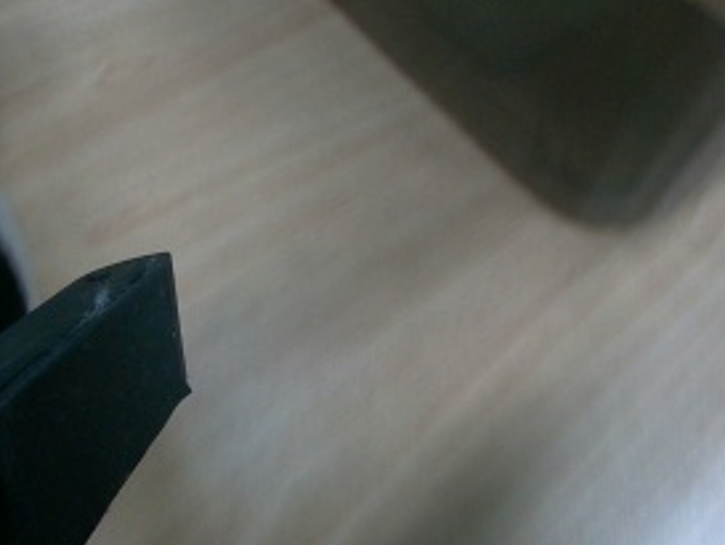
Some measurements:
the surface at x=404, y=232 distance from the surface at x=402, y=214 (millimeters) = 7
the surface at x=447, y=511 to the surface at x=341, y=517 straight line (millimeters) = 24
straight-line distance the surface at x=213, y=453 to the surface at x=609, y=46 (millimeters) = 194
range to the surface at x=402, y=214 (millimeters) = 171
